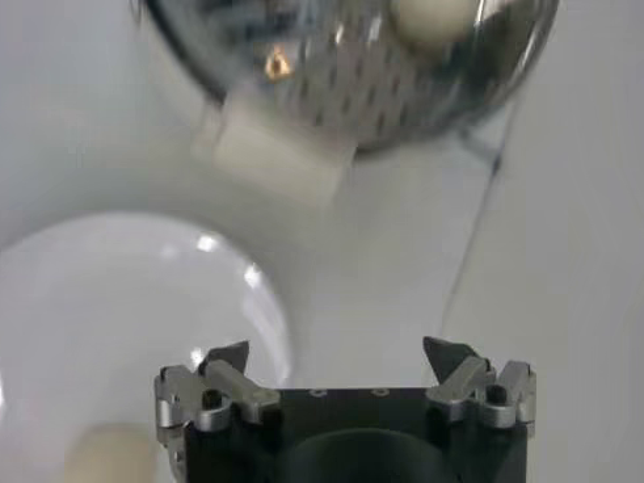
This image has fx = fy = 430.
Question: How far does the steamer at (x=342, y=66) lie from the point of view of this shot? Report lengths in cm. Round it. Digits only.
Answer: 33

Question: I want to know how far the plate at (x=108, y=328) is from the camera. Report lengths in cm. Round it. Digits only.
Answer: 40

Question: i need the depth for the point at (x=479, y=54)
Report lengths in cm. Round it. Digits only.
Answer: 34

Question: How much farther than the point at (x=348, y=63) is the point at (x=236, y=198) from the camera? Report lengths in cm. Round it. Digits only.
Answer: 12

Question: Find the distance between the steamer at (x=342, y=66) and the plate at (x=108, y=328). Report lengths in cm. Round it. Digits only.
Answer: 31

